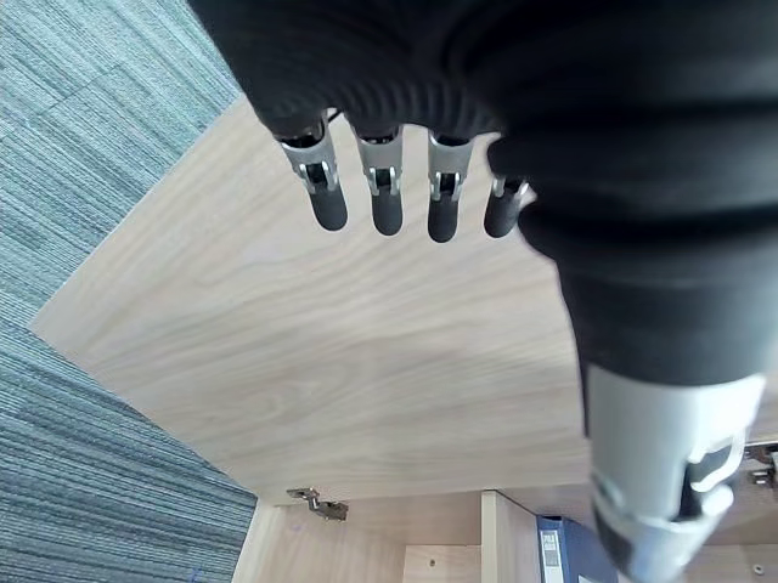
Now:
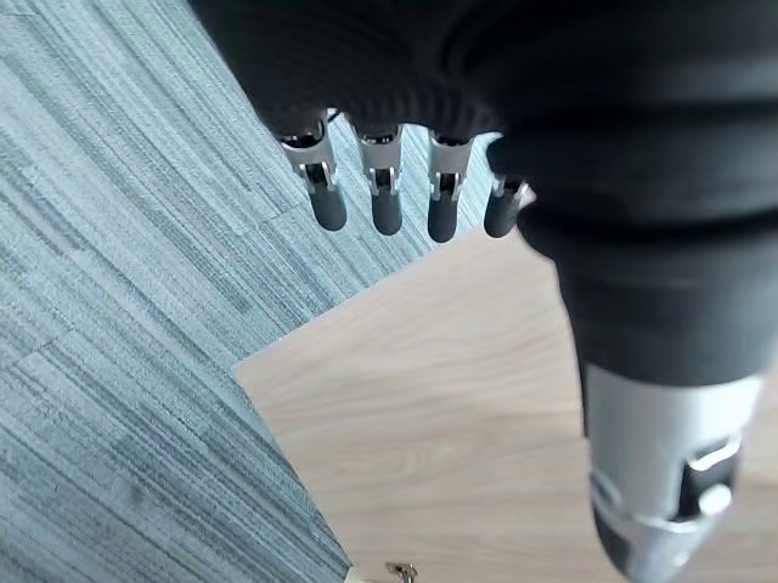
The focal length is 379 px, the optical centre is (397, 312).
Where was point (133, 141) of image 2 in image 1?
out of view
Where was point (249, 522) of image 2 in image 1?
[119, 489]
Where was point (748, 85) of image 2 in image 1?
on the gripper
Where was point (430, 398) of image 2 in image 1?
[280, 333]
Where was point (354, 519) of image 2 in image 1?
[240, 460]
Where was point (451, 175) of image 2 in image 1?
on the gripper
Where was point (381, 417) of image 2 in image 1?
[230, 360]
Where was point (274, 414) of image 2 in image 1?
[106, 373]
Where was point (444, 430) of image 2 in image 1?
[304, 365]
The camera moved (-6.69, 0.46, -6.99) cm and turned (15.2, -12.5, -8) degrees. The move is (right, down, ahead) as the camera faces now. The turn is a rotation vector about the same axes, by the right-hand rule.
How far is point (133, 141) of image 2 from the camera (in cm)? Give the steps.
Same point in image 1: out of view, so can't triangulate
Depth by eye ≈ 56.9 cm
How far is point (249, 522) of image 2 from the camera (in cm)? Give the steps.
Same point in image 1: (119, 489)
Lens distortion: small
With the camera's turn undone = (119, 489) rotated by (-15.2, 12.5, 8) degrees = (172, 556)
Parallax in x = 172 − 249 = -77 px
Pixels from centre = 172 − 397 = -225 px
Depth = (focal length × move right − pixels from centre × move ahead) ÷ parallax = (379 × (-6.69) − (-225) × (-6.99)) ÷ (-77) = (-2535.51 − 1572.75) ÷ (-77) = -4108.26 ÷ (-77) = 53.4 cm
